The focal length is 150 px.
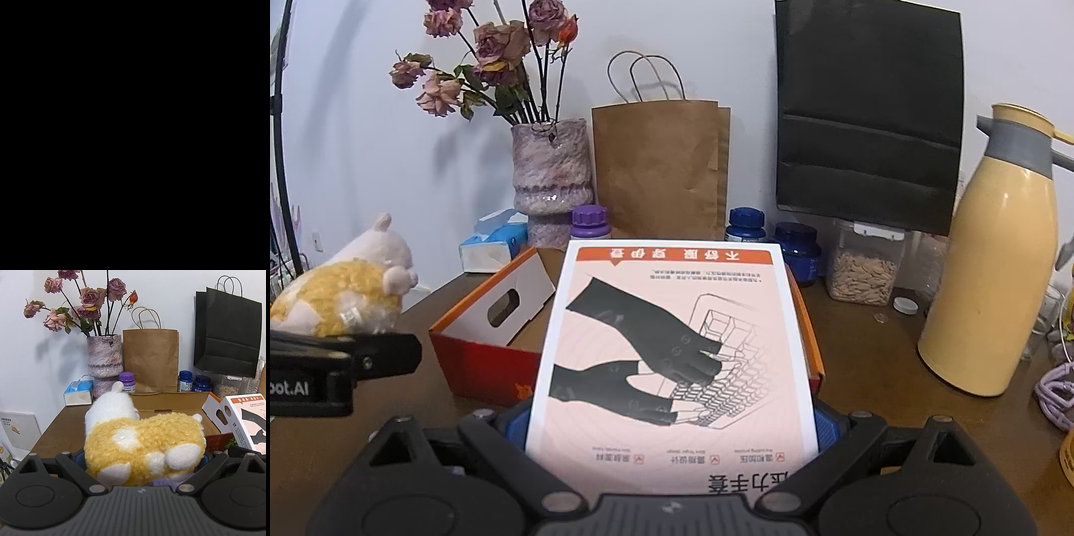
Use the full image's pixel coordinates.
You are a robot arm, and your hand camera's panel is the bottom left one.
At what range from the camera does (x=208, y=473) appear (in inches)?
2.61

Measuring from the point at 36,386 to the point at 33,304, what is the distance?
0.45 m

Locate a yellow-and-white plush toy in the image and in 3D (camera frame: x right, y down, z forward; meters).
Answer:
(141, 444), at (0.005, 0.027, 0.097)

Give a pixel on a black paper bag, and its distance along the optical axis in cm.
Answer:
(228, 333), 43.3 cm

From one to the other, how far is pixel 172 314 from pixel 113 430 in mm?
584

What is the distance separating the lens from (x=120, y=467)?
3.55 inches

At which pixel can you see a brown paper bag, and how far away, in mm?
(150, 360), 539 mm

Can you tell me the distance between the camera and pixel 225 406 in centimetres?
17.9

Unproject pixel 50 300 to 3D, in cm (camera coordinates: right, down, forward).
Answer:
(-38.3, -46.3, 50.2)

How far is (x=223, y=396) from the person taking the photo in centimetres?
54.6

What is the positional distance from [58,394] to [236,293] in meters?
0.98

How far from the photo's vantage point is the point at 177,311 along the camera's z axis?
0.51m

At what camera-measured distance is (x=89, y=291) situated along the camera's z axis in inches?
12.59

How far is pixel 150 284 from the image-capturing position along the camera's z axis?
1.530 feet

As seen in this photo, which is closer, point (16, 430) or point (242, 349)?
point (242, 349)

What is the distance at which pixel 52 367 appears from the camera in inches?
25.61

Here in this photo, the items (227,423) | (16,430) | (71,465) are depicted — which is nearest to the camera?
(71,465)

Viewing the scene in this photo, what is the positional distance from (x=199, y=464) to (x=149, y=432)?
0.05 metres

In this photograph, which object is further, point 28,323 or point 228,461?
point 28,323

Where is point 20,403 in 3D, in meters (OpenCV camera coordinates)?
(-0.696, -0.005, 0.751)
